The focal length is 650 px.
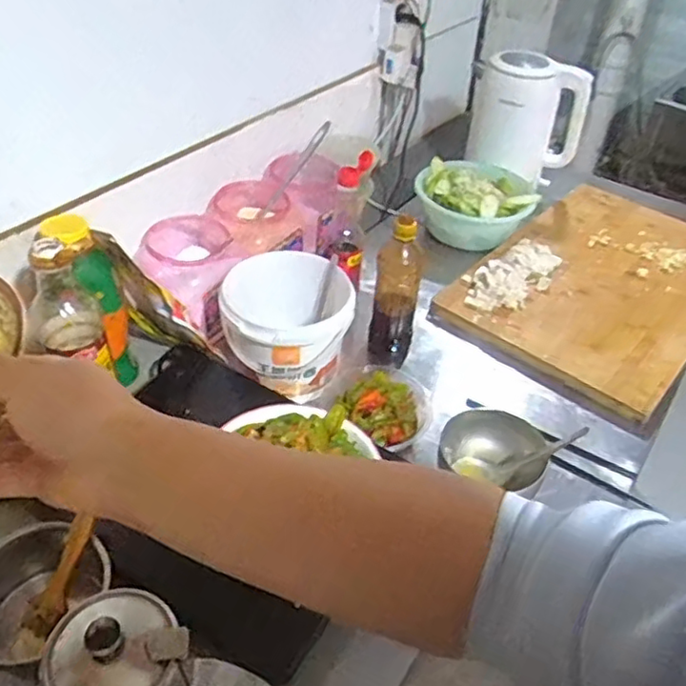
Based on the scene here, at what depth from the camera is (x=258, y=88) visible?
150.1cm

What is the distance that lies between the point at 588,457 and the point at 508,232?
452mm

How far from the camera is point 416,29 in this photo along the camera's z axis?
1.172 m

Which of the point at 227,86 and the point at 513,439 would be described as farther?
the point at 227,86

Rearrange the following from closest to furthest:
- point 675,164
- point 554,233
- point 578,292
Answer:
point 578,292 → point 554,233 → point 675,164

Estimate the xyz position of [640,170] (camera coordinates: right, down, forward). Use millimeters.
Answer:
(1059, -615, 2312)

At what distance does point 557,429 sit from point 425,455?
0.207 metres

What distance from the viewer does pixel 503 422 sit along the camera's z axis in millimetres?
808

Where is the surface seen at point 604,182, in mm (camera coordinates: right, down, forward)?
(544, -334, 1353)

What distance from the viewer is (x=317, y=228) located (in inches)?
41.09

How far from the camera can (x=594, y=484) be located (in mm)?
826

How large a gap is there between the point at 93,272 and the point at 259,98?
910 millimetres

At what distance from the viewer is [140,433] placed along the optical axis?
31.5 cm

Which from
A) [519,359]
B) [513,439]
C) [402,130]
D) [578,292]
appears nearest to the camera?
[513,439]

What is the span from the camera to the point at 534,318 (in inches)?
39.08

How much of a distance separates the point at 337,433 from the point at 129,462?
404 mm

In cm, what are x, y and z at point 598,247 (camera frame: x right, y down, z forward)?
(46.3, -17.3, 117.8)

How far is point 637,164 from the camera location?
2.286m

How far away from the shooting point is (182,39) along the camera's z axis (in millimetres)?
1449

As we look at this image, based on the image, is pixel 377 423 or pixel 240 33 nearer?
pixel 377 423

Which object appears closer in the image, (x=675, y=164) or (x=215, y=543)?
(x=215, y=543)

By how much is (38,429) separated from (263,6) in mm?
1239

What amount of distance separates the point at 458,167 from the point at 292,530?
3.186ft
